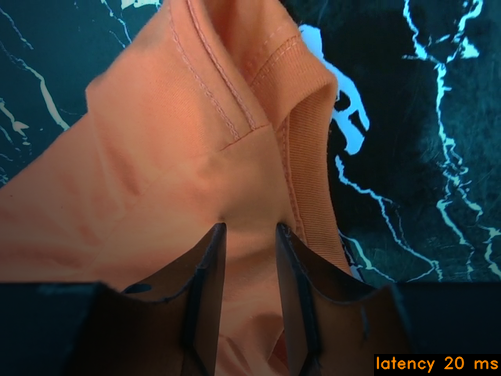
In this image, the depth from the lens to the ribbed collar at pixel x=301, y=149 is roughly 12.5 cm.
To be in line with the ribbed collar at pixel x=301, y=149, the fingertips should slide 2.1 cm right.
